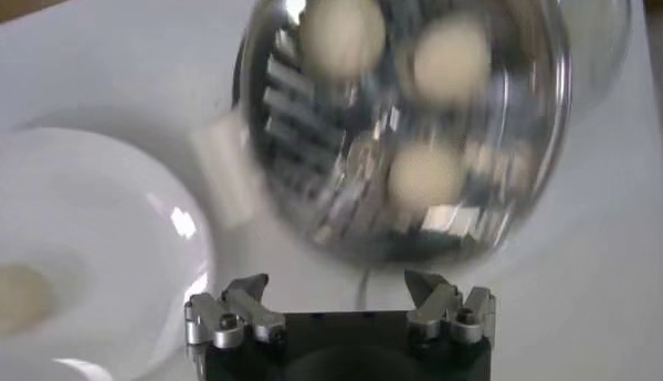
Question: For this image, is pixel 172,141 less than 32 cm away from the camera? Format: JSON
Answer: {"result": false}

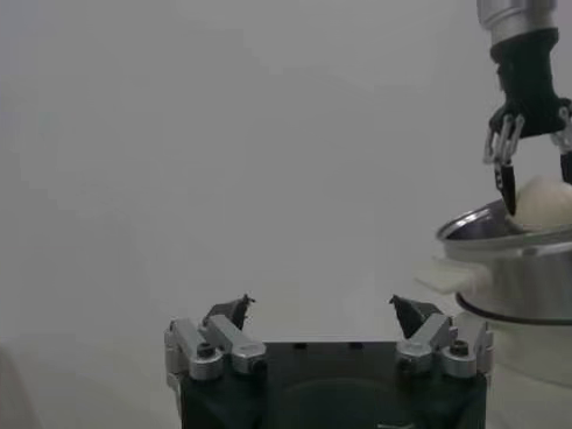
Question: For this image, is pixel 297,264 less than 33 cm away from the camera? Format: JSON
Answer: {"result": false}

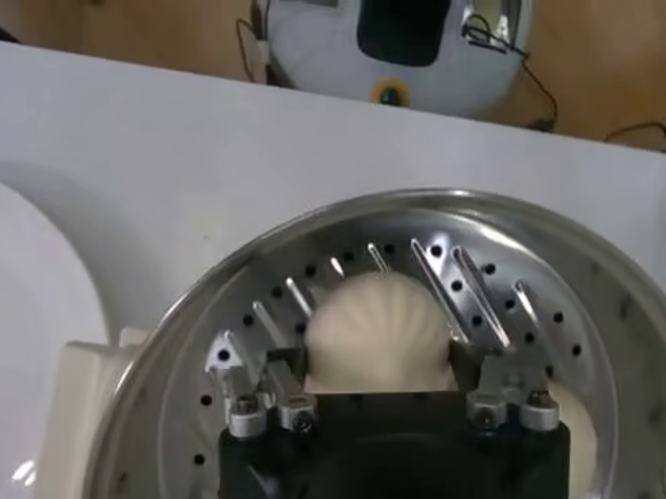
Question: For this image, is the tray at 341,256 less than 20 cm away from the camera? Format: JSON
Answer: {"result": false}

